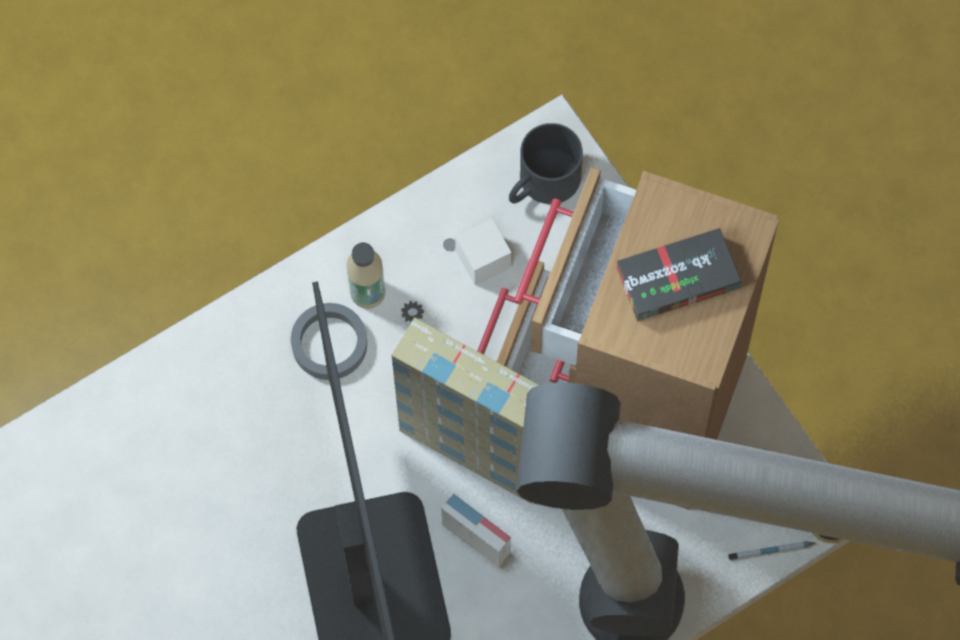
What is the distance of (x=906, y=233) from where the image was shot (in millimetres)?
4934

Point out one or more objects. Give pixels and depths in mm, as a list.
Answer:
- mug [549,164]: 3954 mm
- gear [408,308]: 3879 mm

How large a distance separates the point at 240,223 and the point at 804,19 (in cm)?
105.3

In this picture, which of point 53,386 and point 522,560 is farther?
point 53,386

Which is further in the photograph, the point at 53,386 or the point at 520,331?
the point at 53,386

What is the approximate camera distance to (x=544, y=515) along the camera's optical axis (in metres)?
3.784

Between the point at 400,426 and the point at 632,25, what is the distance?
1480 millimetres

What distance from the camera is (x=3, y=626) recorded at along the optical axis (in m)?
3.738

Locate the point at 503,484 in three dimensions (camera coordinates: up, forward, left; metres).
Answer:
(-0.215, 3.779, -0.031)

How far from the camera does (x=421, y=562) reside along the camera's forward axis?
375.3 cm

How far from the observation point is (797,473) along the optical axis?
3.179 meters

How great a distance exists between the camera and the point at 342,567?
12.308 feet

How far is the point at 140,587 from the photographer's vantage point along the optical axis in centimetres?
375.5

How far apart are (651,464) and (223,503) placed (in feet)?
2.766

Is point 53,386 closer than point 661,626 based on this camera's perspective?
No

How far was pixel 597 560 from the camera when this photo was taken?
343.2 centimetres

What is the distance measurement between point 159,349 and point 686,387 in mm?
843

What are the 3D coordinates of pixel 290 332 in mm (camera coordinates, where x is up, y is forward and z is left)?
(-17, 3876, 254)
